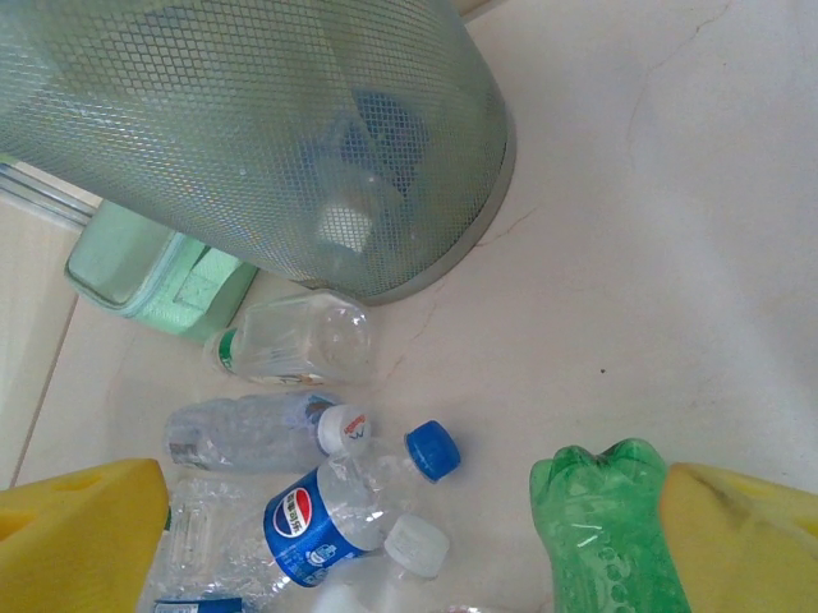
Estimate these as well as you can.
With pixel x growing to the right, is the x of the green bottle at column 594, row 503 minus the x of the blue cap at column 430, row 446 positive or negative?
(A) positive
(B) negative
(A) positive
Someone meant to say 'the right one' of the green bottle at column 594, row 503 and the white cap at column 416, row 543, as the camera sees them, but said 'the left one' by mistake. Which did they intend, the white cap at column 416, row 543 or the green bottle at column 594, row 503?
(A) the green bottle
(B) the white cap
(A) the green bottle
